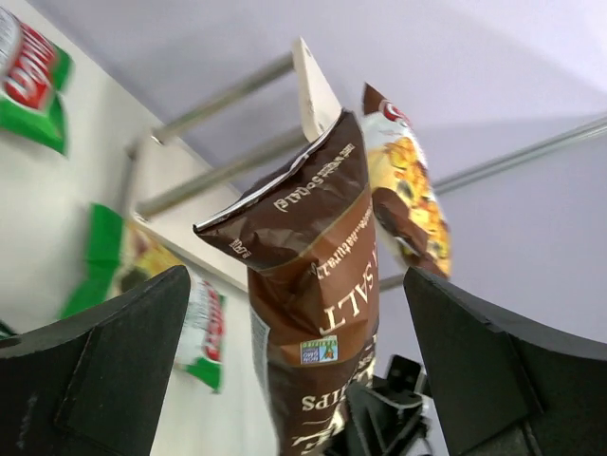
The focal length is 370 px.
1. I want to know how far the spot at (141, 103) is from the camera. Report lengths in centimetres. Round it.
roughly 72 cm
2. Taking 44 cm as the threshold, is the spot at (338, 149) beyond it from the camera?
no
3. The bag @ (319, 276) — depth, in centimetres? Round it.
roughly 21 cm
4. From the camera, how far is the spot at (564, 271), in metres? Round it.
roughly 0.80 m
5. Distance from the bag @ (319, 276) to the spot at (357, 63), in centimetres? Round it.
roughly 61 cm
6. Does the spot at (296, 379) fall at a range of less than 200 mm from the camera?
no
